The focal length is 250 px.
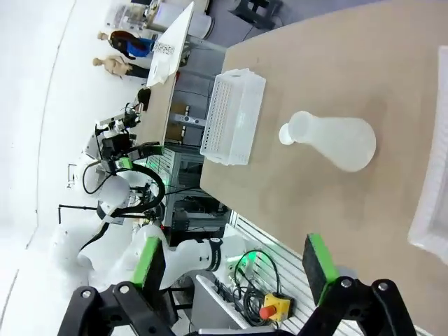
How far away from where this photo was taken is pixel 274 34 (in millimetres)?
696

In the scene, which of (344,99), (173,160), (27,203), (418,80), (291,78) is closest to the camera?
(418,80)

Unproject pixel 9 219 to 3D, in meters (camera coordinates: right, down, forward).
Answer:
(-3.957, 0.856, 3.329)

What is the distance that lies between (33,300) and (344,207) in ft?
10.886

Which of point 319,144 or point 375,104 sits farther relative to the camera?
point 375,104

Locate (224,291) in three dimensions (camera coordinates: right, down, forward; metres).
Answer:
(-0.011, 0.503, 0.992)

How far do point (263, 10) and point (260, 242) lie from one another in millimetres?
2121

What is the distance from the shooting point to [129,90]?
3.981 m

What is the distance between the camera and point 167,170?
1.939 meters

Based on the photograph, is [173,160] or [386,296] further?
[173,160]

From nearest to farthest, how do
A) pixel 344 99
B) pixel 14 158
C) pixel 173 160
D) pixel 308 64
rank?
pixel 344 99 < pixel 308 64 < pixel 173 160 < pixel 14 158

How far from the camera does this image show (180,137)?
142.31 inches

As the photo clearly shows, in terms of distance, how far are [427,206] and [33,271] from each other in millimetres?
3926

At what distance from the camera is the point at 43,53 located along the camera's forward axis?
3008mm

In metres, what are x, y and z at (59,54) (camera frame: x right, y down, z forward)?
(-2.689, -1.909, 3.157)

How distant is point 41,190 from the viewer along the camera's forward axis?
3.574 metres

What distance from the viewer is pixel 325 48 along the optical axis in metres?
0.527

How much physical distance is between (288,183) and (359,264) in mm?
260

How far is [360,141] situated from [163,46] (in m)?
1.651

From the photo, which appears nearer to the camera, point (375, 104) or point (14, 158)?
point (375, 104)

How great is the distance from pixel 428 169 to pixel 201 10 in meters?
3.804

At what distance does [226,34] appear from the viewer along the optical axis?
274.7cm

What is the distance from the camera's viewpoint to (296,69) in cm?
61.1
